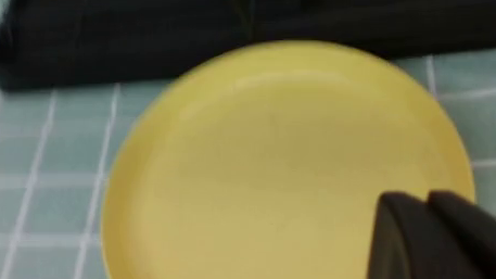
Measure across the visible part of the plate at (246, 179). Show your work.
True span ≈ 19.5 cm
Opposite edges: (111, 175), (471, 175)
Span in pixels = 471 − 111 = 360 px
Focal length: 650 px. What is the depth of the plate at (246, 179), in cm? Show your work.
Depth = focal length × true span ÷ span in pixels = 650 × 19.5 ÷ 360 = 35.2 cm
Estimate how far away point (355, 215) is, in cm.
34.6
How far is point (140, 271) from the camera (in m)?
0.362
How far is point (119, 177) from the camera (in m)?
0.396
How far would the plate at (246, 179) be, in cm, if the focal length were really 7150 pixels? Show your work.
Depth = focal length × true span ÷ span in pixels = 7150 × 19.5 ÷ 360 = 387.3 cm
